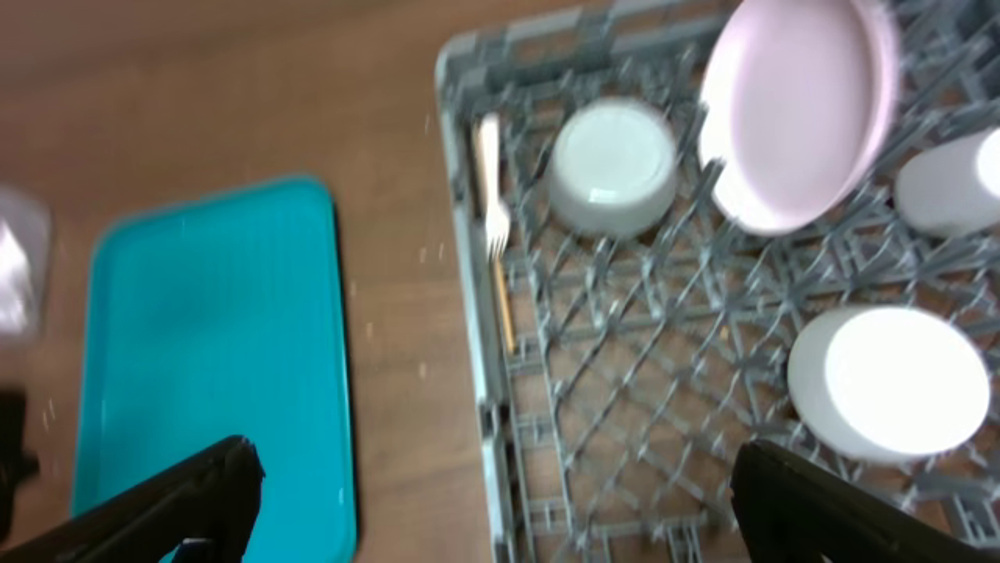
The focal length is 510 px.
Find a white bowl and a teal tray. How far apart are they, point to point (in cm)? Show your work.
White bowl: at (610, 174), depth ~ 41.2 cm
Teal tray: at (216, 362), depth ~ 53.9 cm
Gap across the image ~ 42.8 cm
Depth gap = 53.9 - 41.2 = 12.7 cm
Distance = sqrt(gap across the image**2 + depth gap**2) = sqrt(42.8**2 + 12.7**2) = 44.6 cm
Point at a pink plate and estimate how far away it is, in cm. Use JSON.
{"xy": [800, 88], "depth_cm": 36.6}
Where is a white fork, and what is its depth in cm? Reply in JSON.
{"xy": [497, 216], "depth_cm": 48.2}
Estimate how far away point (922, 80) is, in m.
0.461
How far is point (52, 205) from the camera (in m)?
0.644
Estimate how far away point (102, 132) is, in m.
0.662
